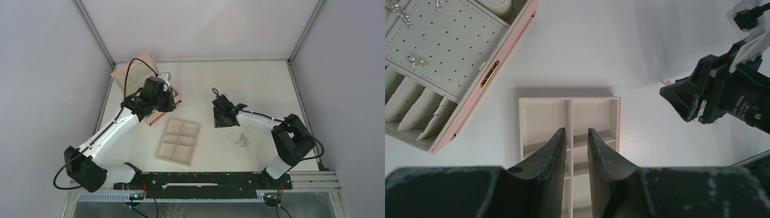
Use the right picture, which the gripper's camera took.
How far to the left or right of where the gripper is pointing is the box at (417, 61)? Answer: 17.6 cm to the left, roughly.
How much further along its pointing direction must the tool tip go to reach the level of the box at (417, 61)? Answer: 9.6 cm along the approach axis.
